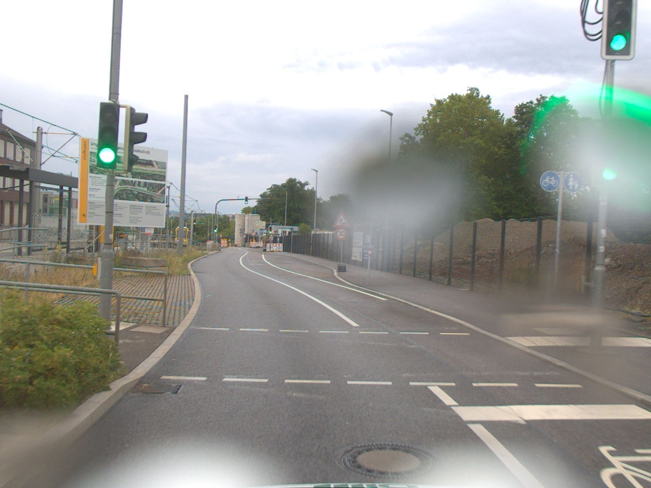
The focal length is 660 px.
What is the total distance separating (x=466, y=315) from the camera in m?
13.4

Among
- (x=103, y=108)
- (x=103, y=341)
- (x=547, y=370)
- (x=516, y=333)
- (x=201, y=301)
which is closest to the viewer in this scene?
(x=103, y=341)

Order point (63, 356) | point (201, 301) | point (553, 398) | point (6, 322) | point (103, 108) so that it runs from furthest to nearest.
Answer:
point (201, 301) > point (103, 108) > point (553, 398) > point (63, 356) > point (6, 322)

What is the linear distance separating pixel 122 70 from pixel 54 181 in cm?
1650

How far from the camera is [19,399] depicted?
500 cm

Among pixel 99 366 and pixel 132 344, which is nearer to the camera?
pixel 99 366

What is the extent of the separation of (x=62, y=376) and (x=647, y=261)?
1440 inches

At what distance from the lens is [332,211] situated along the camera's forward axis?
33084mm

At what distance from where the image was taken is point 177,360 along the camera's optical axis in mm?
8366

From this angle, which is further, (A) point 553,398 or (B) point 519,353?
(B) point 519,353

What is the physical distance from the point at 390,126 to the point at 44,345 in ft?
101

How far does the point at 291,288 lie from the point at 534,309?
325 inches

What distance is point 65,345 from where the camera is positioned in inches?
220

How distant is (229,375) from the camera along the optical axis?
7.56 meters

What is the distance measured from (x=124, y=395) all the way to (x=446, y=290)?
48.6ft

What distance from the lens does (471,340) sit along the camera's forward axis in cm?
1034

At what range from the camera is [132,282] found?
2081 centimetres

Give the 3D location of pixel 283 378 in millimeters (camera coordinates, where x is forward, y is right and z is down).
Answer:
(7468, -477, 1453)

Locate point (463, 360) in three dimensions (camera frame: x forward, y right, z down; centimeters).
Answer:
(862, 181, 146)

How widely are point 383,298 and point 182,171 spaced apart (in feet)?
88.7

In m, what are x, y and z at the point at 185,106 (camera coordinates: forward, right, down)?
(41.72, -8.87, -8.32)

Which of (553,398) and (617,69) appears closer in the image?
(553,398)

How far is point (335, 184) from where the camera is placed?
32.9 meters
